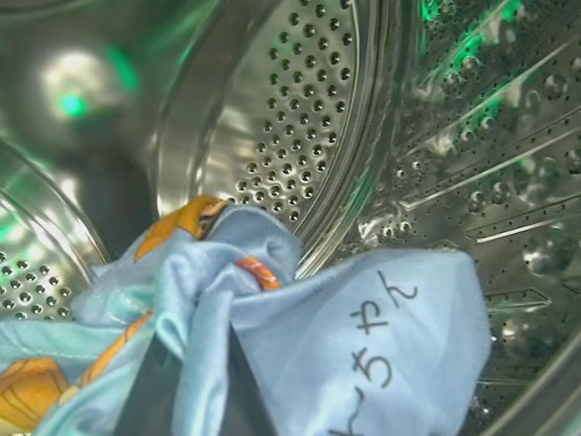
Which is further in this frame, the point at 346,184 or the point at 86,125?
the point at 346,184

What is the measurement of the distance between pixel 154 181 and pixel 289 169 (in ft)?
0.358

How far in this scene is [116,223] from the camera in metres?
0.273

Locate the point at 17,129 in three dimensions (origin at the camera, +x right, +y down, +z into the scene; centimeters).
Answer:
(-16.7, -5.6, 22.9)

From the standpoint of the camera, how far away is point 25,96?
8.78 inches

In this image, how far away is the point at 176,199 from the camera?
29.0 centimetres

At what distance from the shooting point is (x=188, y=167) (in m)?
0.291

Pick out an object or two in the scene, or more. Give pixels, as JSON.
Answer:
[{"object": "clothes", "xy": [364, 367]}]

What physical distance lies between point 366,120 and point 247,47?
0.104 m

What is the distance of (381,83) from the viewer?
1.013 feet

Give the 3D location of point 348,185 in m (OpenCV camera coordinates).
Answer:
(0.045, -0.026, 0.349)

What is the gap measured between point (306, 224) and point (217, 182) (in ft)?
0.283

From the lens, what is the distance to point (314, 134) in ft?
1.078

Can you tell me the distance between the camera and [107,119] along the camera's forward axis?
0.248 metres

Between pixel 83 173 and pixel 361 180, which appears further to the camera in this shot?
pixel 361 180

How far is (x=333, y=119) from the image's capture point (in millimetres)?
326

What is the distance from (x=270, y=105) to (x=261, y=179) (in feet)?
0.184
